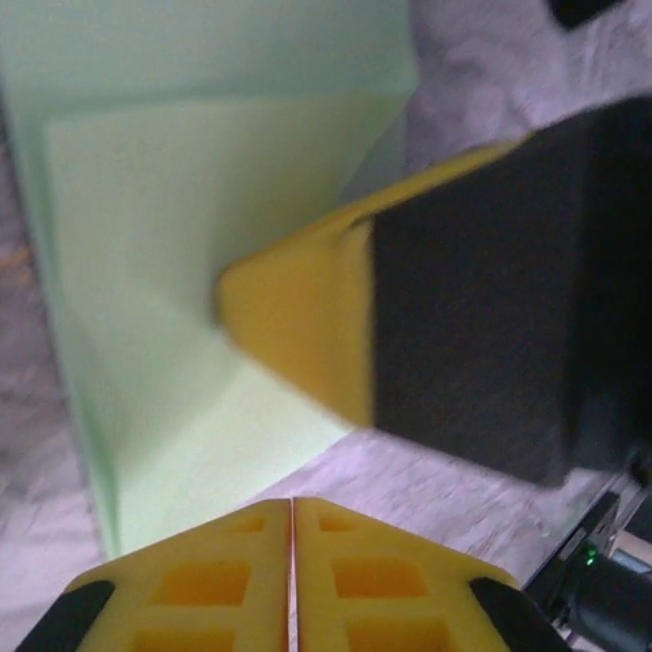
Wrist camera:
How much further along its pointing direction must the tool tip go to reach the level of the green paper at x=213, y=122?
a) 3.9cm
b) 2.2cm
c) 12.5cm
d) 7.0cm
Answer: a)
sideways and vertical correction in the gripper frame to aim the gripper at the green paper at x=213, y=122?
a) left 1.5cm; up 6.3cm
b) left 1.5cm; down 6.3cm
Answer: a)
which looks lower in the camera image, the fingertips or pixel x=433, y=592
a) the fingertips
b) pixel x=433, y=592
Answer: b)
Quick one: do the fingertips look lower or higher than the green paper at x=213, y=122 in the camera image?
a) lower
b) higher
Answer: a)
